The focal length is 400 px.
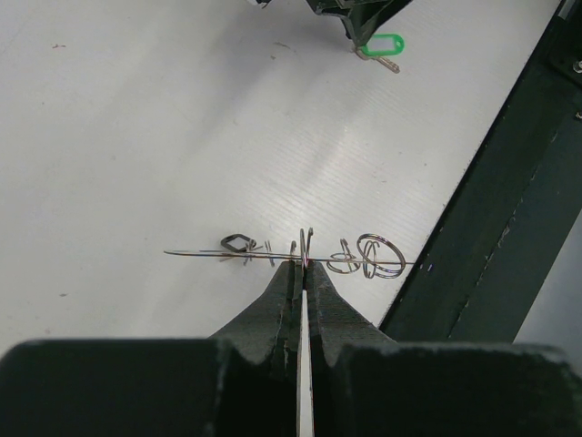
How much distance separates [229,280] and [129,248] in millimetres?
99

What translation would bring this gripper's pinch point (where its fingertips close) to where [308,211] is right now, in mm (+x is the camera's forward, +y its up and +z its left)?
(244, 26, -12)

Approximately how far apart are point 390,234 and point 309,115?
0.146 m

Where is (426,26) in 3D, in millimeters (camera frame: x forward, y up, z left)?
(417, 206, -146)

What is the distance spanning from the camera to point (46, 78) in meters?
0.386

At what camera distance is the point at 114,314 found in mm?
374

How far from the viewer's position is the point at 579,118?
42.1 cm

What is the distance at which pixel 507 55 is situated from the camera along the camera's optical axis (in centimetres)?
42.1

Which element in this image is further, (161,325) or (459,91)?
(459,91)

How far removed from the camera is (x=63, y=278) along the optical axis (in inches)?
14.71

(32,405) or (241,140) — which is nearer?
(32,405)

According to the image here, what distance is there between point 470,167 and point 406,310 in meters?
0.167

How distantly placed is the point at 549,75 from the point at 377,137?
0.214 m

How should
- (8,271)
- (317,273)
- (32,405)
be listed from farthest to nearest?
(8,271), (317,273), (32,405)

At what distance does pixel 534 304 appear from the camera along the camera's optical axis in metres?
0.402

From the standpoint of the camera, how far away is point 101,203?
38.1cm

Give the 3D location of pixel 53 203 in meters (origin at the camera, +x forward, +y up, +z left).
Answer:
(0.378, 0.014, 0.222)

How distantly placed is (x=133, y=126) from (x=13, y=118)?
110 millimetres

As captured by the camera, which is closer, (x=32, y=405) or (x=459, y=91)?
(x=32, y=405)

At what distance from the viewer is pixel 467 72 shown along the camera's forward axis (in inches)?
16.38

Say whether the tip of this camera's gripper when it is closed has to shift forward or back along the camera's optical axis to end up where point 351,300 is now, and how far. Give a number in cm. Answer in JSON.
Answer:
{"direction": "forward", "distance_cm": 24.0}

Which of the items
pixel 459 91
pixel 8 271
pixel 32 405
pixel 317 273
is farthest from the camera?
pixel 459 91

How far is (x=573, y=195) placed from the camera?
414 mm

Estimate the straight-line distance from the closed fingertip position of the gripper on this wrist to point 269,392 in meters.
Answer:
0.100

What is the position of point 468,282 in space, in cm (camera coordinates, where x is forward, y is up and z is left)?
(39.9, -6.6, -18.5)

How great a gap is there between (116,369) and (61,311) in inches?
15.69

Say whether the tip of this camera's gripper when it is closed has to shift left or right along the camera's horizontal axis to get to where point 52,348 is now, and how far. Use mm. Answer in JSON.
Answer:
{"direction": "left", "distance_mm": 27}
